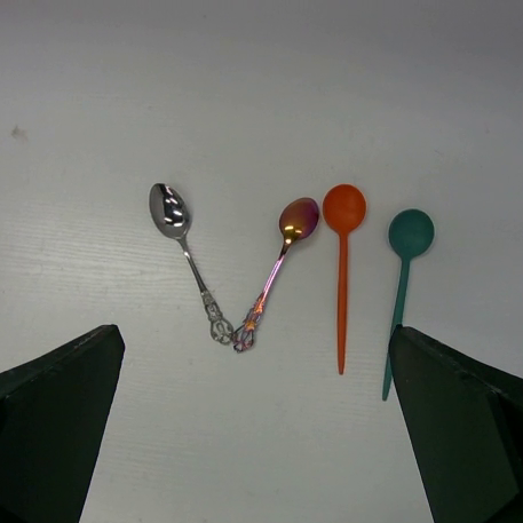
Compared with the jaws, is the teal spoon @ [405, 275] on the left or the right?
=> Right.
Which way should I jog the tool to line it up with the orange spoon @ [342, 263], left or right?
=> Right.
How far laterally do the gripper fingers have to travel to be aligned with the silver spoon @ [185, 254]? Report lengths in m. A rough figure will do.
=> 0.06 m left.
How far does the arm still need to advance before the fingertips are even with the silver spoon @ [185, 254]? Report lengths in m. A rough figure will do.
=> Roughly 0.21 m.
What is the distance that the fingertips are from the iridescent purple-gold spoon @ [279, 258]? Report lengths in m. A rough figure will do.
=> Roughly 0.27 m.
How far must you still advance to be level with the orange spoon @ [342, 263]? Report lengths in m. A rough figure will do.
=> Roughly 0.20 m.
